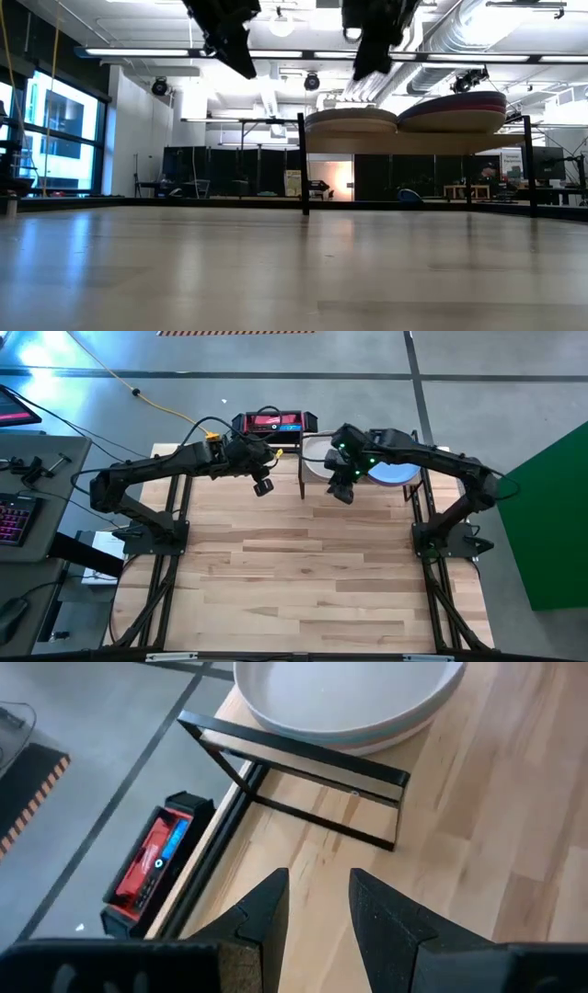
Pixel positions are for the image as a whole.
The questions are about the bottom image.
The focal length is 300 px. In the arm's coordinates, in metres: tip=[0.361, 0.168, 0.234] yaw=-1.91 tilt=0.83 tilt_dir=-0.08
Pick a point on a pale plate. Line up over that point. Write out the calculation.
Pale plate: at (349, 699)
Spot straight below the gripper: (366, 939)
Offset right in the image ≈ 0.014 m, after correcting for the viewing angle (in raw pixels, the point is left of the landing spot)
Offset up in the image ≈ 0.180 m
Image right, in the arm's axes = (cos(yaw), sin(yaw)) = (cos(-1.91), sin(-1.91)) = (-0.333, -0.943)
Image up, in the arm's axes = (-sin(yaw), cos(yaw)) = (0.943, -0.333)
Move = offset right · image right + offset up · image up = 0.014 · (-0.333, -0.943) + 0.180 · (0.943, -0.333) = (0.165, -0.073) m
New position = tip + move = (0.361, 0.168) + (0.165, -0.073) = (0.526, 0.095) m
Distance to move = √(0.165² + (-0.073)²) = 0.180 m
Lined up to begin with (within 0.02 m)? 0.180 ≥ 0.02, so no
